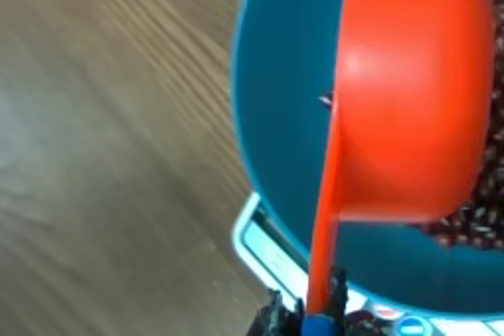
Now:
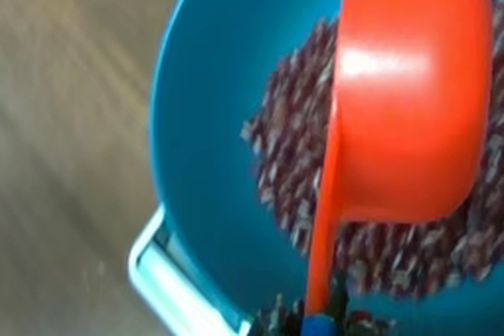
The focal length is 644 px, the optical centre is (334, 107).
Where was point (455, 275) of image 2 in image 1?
out of view
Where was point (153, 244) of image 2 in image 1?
[254, 219]
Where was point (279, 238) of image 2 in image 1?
hidden
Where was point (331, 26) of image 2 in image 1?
out of view
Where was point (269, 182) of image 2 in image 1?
hidden
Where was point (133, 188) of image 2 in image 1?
[234, 170]
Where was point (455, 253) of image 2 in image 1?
out of view
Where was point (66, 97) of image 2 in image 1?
[170, 91]
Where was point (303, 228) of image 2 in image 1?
hidden
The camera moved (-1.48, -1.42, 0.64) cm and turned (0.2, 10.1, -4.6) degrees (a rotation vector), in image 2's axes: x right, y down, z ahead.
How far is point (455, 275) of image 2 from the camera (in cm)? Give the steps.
In image 1: out of view, so can't triangulate
Depth ≈ 22.7 cm
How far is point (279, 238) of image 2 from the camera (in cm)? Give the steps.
In image 1: hidden, so can't triangulate
Depth ≈ 24.3 cm
